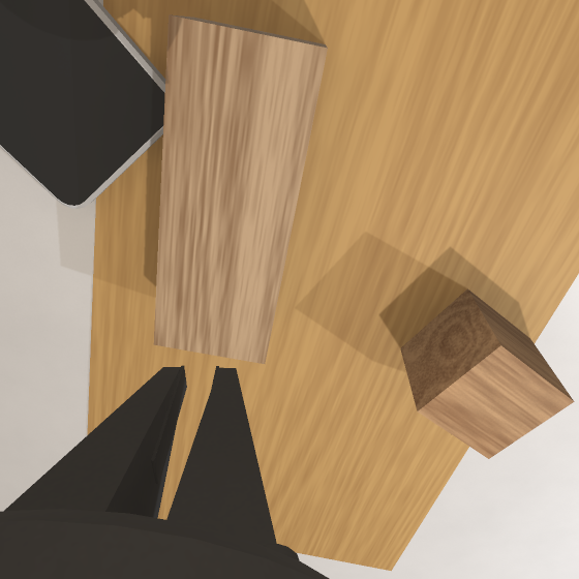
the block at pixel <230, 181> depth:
17 cm
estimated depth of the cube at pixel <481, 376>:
19 cm
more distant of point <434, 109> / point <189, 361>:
point <189, 361>
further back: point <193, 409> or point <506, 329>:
point <193, 409>
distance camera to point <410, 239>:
21 cm
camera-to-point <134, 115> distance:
19 cm
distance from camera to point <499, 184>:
20 cm
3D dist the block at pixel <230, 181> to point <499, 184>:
12 cm
